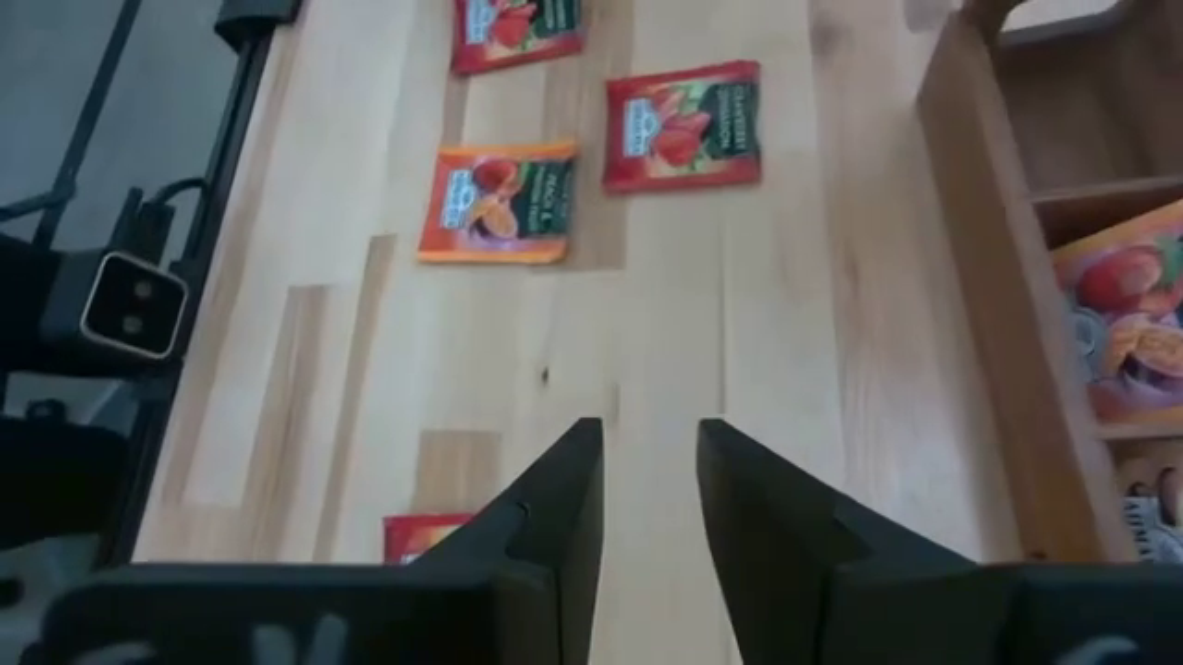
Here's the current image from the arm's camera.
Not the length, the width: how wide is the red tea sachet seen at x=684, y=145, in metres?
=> 0.070
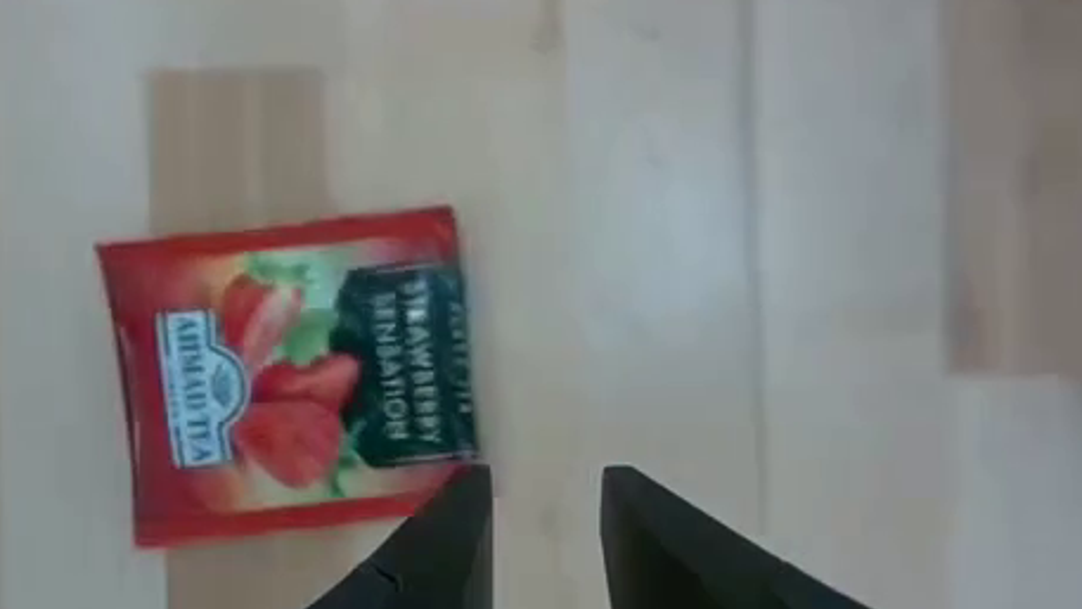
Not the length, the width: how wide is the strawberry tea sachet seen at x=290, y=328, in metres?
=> 0.073
